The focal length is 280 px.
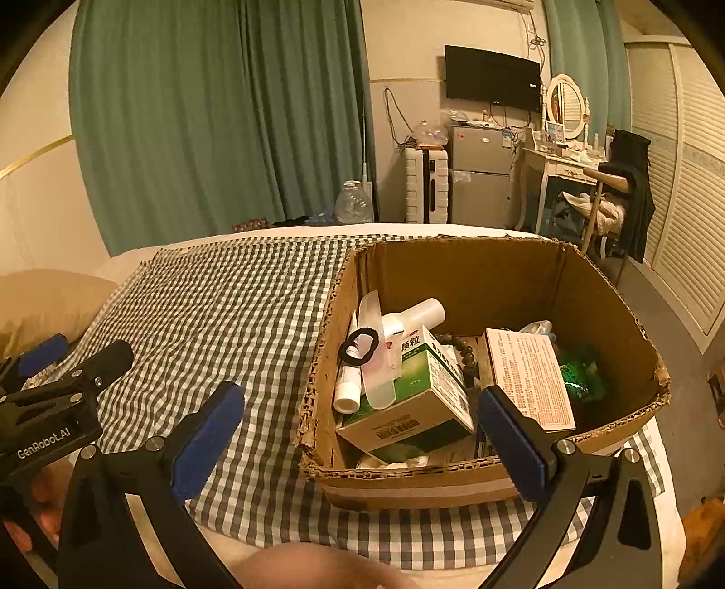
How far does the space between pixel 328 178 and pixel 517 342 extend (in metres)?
2.19

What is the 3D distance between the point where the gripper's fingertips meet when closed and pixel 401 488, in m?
0.07

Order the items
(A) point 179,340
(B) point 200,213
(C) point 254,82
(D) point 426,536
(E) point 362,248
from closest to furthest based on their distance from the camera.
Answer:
1. (D) point 426,536
2. (E) point 362,248
3. (A) point 179,340
4. (B) point 200,213
5. (C) point 254,82

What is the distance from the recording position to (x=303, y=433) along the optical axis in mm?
135

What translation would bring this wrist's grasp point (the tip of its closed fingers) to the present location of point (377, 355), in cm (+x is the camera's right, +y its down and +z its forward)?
(1.1, 0.6, 10.0)

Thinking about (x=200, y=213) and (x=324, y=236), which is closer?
(x=324, y=236)

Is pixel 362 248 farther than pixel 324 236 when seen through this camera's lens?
No

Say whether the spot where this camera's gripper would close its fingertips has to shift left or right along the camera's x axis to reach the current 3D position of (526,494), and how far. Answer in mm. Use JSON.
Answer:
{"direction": "right", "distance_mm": 47}

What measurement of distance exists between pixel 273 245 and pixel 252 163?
1.73 m

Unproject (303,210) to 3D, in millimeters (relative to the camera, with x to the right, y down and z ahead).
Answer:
(-514, -820, 2307)

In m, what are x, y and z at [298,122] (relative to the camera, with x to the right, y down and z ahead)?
(-0.496, -1.422, 1.812)

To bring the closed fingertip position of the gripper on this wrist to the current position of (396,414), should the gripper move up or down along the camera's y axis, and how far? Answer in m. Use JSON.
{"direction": "down", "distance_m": 0.042}

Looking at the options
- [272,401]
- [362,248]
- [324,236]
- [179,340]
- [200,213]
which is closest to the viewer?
[362,248]

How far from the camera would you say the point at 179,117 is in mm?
1013

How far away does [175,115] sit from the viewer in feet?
3.21

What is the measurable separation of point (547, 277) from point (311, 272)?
0.40 m

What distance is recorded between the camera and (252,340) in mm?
399

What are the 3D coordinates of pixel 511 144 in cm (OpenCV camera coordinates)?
(93.9, -100.2, 136.5)

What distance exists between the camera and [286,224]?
2277mm

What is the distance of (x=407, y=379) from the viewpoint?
192 millimetres

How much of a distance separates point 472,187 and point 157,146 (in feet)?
5.95

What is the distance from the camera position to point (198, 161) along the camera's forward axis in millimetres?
1229

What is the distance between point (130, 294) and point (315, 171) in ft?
6.11

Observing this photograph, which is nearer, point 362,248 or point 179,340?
point 362,248

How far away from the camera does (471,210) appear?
65.38 inches

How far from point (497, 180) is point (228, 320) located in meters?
1.74

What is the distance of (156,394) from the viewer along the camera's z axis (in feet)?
1.06
